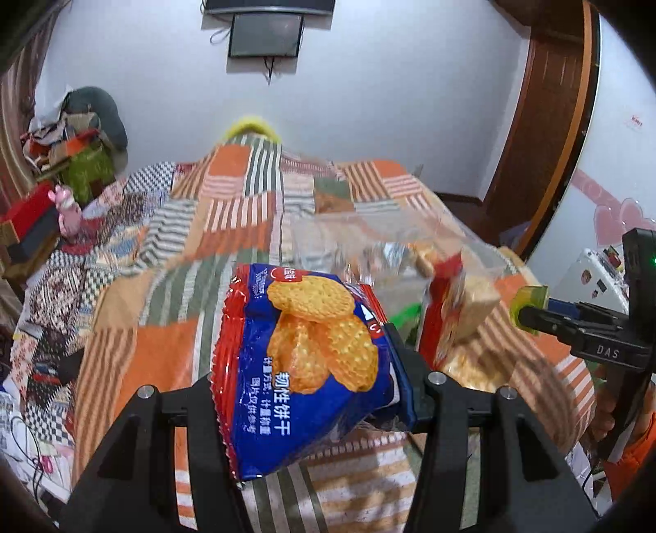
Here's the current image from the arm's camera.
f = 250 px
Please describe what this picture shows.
A black gripper holds a red and blue snack packet over a bed with a multicoloured patchwork cover, while a second gripper device is visible on the right and a wooden door stands in the background.
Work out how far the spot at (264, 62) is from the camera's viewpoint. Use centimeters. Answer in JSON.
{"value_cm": 106}
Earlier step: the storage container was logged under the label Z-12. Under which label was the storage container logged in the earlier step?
The storage container was logged under the label Z-12.
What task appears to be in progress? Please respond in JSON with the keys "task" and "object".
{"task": "gripping and holding a packaged snack above a bed", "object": "red and blue snack packet"}
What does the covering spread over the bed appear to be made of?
It appears to be made of fabric.
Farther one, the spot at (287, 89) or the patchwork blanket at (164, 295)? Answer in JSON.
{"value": "spot at (287, 89)"}
